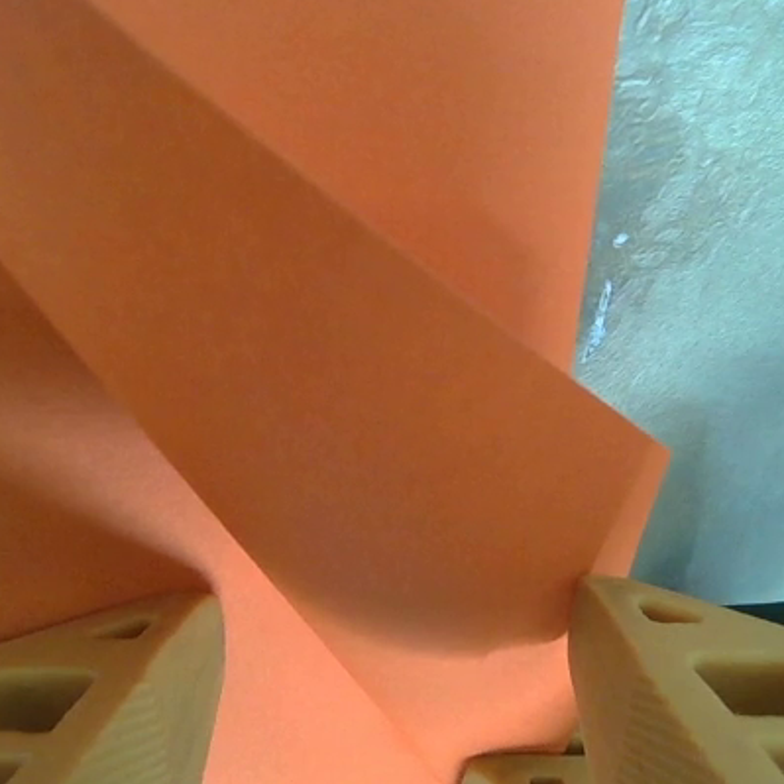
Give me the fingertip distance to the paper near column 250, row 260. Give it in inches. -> 1.9
